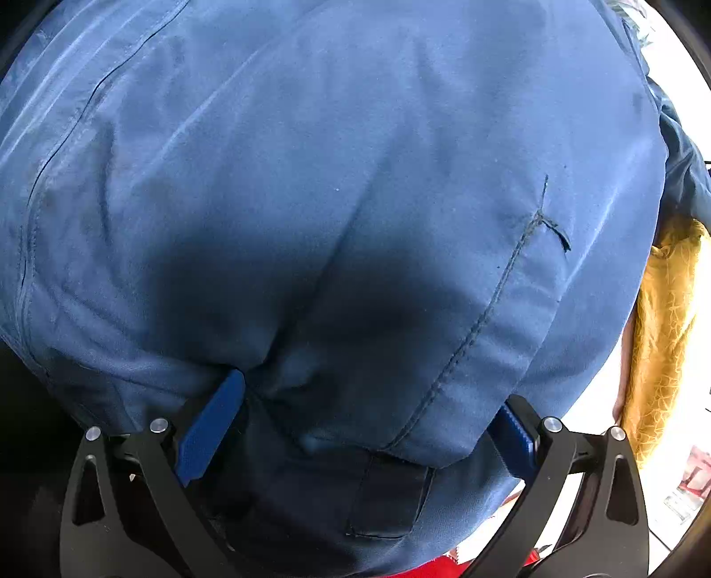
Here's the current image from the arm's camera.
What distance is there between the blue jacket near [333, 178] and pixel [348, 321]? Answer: roughly 4.4 cm
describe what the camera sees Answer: A blue fabric garment fills most of the view between two dark gripper fingers, with a golden-yellow cloth item off to the right and a bit of red at the bottom.
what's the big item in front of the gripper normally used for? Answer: Wearing as clothing
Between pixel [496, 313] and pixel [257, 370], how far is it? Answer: roughly 9.0 cm
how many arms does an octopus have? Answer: Eight
